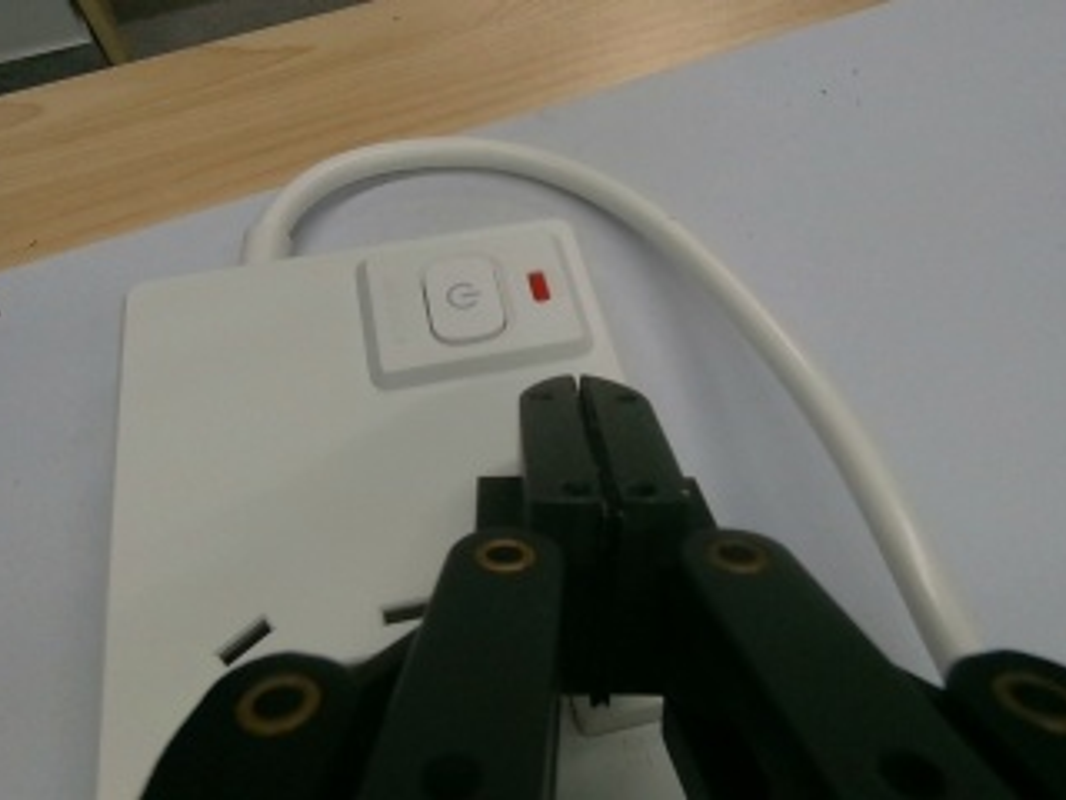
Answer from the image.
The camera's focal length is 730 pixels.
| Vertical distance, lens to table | 131 millimetres. |
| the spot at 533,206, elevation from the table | 0 millimetres. |
